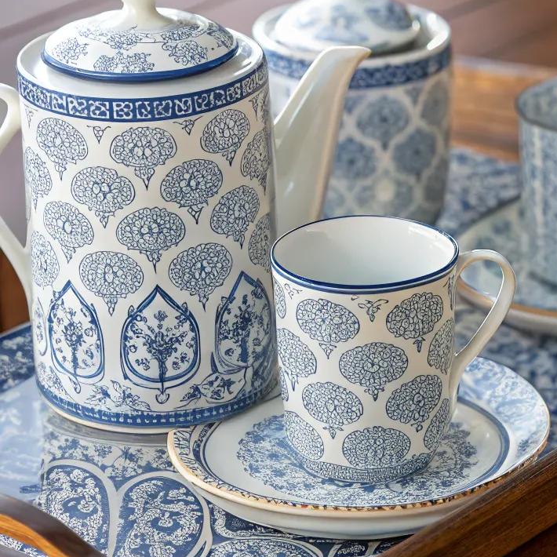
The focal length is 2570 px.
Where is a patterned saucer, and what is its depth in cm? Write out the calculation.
Location: (366, 511)
Endpoints: (186, 478), (547, 435)
Span in the image = sqrt((547 - 186)^2 + (478 - 435)^2) = 364 px
Actual span ≈ 14.3 cm
Distance = focal length * actual span / span in the image = 2570 * 14.3 / 364 = 101.0 cm
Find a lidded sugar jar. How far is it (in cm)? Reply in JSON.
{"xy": [376, 91], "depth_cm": 116.3}
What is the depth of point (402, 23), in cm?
118.0
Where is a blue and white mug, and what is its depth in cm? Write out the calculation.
Location: (373, 342)
Endpoints: (358, 482), (384, 216)
Span in the image = sqrt((384 - 358)^2 + (482 - 216)^2) = 267 px
Actual span ≈ 10.3 cm
Distance = focal length * actual span / span in the image = 2570 * 10.3 / 267 = 99.1 cm
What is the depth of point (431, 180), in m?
1.203
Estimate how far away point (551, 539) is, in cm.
100.3
